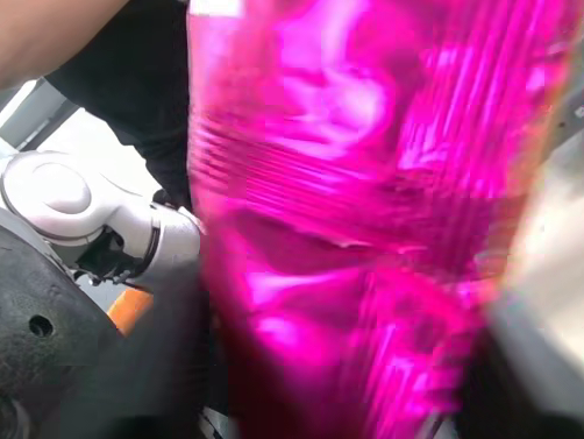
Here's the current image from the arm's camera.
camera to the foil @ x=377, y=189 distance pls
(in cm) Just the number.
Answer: 6.7
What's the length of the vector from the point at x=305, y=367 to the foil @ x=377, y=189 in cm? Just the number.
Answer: 2.9
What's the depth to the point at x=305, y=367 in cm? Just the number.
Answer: 6.9
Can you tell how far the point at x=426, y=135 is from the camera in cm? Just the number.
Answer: 6.5
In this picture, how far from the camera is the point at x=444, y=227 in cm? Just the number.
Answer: 6.6
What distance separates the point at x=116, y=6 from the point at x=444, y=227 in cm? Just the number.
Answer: 55.2
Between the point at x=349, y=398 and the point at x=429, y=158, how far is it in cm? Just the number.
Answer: 3.7
